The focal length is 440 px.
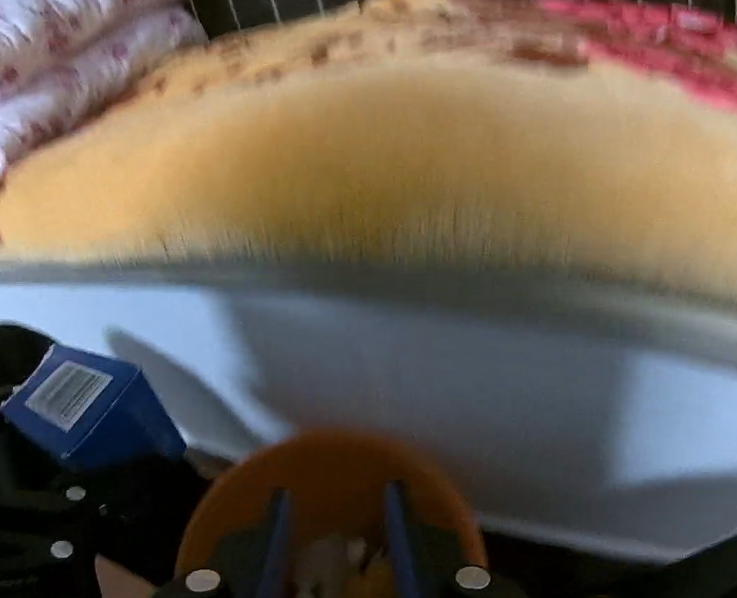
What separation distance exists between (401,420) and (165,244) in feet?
0.73

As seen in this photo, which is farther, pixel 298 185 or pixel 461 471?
pixel 461 471

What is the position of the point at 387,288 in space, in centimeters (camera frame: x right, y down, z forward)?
(0.8, -0.5, 19.9)

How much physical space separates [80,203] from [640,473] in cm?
44.0

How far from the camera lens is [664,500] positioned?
28.1cm

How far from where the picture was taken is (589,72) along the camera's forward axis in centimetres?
30.4

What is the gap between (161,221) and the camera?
0.20 metres

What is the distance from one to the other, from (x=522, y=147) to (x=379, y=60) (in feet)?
0.92

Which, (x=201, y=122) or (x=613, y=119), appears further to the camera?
(x=201, y=122)

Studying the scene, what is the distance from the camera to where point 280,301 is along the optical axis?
0.28 m

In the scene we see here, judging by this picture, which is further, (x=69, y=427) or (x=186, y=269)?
(x=186, y=269)

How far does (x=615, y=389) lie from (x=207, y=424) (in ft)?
1.45

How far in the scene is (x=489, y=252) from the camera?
15.7cm

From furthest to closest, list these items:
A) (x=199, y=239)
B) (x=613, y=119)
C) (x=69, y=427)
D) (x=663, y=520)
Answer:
1. (x=663, y=520)
2. (x=199, y=239)
3. (x=613, y=119)
4. (x=69, y=427)

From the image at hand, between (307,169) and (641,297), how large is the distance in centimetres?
14.1

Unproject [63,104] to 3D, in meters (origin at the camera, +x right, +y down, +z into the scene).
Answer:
(-0.414, -0.307, 0.468)

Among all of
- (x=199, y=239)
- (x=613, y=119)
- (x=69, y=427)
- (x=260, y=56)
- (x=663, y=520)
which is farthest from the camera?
(x=260, y=56)

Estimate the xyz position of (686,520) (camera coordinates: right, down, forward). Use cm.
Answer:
(30.3, 18.2, 28.9)

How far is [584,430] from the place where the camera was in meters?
0.26

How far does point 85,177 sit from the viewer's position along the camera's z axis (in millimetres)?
243

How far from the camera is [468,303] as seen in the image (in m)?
0.19

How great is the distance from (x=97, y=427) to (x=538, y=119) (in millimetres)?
205

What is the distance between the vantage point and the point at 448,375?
0.900 feet
